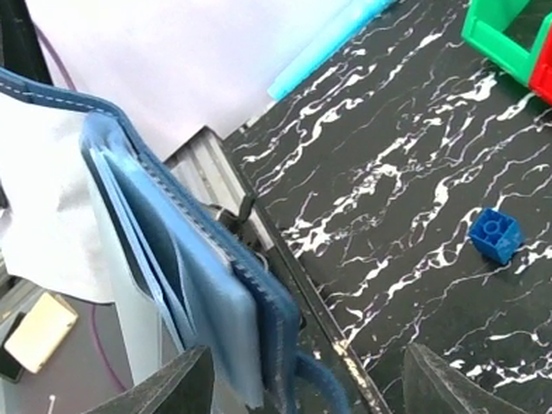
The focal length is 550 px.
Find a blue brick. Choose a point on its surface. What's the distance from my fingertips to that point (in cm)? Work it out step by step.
Where the fingertips would meet: pixel (307, 356), depth ≈ 14.9 cm
Blue brick: pixel (497, 236), depth ≈ 50.4 cm
Ahead = object depth - fingertip depth = 50.4 - 14.9 = 35.5 cm
Right of the fingertips ≈ 17.1 cm
Down from the fingertips ≈ -6.3 cm
Straight-line distance = √(ahead² + right² + down²) = √(35.5² + 17.1² + (-6.3)²) = 39.9 cm
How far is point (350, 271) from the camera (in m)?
0.619
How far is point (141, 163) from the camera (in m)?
0.150
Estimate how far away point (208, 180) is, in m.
0.817
